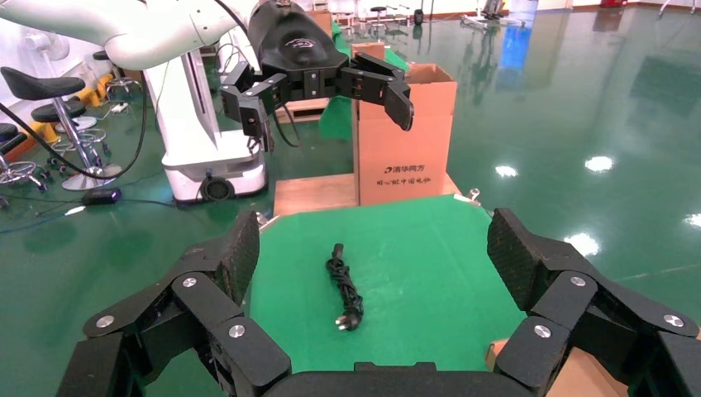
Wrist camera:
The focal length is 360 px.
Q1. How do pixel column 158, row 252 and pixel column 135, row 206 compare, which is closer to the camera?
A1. Pixel column 158, row 252.

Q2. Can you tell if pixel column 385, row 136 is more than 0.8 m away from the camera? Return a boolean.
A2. True

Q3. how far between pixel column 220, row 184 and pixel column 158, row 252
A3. 0.47 m.

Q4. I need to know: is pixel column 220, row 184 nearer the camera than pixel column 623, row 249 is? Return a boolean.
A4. False

